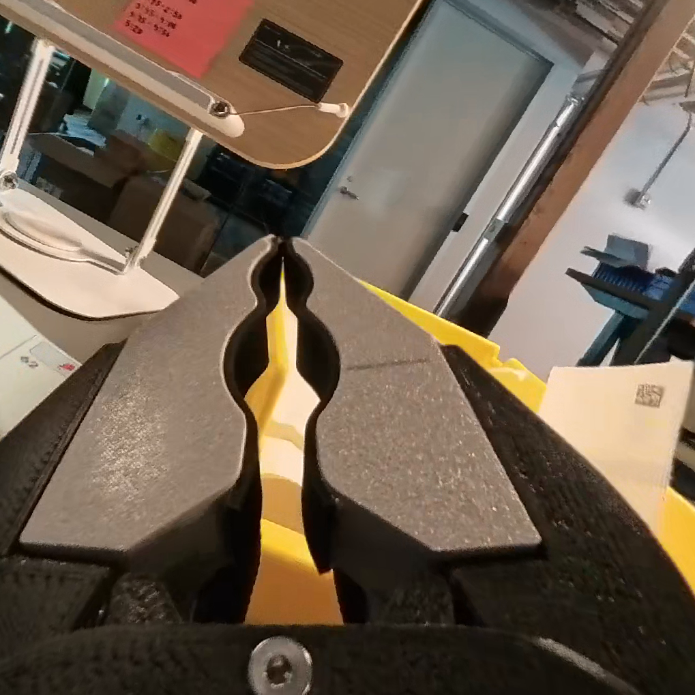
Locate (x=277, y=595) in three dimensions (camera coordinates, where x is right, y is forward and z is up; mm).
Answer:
(-24, 186, -79)

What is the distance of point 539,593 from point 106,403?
0.063 m

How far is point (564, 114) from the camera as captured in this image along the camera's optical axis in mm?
4224

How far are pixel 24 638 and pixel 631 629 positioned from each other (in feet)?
0.205

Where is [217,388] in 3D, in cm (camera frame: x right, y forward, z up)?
(-2.1, 8.6, -0.6)

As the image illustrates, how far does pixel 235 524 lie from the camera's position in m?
0.074

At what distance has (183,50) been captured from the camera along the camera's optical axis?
1.247 feet

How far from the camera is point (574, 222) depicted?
488.0cm

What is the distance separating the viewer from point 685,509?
276 mm

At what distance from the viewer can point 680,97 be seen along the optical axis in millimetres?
3601

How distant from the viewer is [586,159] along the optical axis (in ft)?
9.191

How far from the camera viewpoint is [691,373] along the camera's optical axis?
0.278 metres

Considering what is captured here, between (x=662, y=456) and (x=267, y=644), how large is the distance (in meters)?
0.258

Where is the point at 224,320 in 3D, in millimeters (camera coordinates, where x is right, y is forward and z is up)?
(-24, 100, 6)

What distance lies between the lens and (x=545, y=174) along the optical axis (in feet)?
9.438
